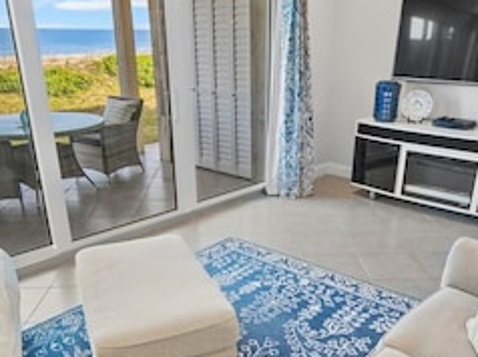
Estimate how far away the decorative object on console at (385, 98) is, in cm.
447.3
